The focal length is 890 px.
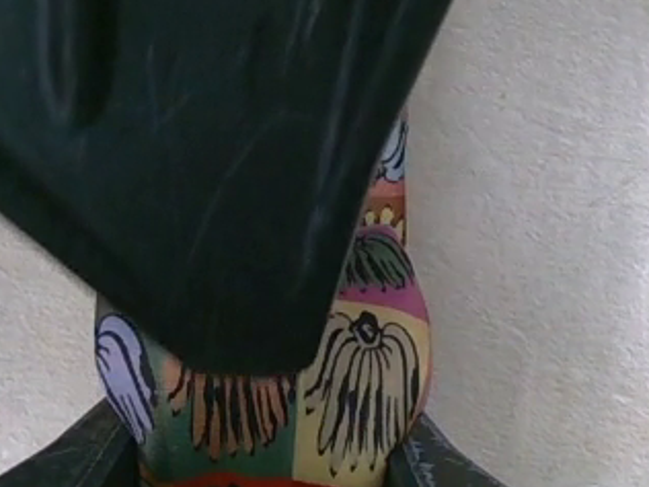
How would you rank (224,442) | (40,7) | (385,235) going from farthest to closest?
(385,235) > (224,442) > (40,7)

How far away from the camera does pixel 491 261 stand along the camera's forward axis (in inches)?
6.27

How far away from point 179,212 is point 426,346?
2.05 inches

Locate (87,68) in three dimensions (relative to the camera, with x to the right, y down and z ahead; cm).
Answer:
(-1.9, -1.4, 6.9)

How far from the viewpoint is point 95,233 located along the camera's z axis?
0.258ft

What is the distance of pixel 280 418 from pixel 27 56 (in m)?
0.06

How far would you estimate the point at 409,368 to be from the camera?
117 mm

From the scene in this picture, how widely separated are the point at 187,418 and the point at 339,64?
5.7 centimetres

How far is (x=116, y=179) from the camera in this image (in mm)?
76

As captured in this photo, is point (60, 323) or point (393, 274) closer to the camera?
point (393, 274)

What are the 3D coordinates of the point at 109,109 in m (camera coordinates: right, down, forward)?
(-0.017, -0.011, 0.072)

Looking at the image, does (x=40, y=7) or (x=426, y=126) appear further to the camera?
(x=426, y=126)

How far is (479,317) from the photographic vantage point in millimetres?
159

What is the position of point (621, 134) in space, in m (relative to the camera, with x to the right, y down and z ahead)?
(0.053, -0.019, 0.159)

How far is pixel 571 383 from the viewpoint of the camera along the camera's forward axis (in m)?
0.16

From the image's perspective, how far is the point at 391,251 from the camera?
0.427ft

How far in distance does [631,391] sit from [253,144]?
10.7 centimetres

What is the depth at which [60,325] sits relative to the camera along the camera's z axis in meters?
0.16

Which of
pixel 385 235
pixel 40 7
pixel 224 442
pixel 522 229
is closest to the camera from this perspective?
pixel 40 7

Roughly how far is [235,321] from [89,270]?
0.01m

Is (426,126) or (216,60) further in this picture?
(426,126)

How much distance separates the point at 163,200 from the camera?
0.255 ft

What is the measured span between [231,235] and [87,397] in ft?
0.30
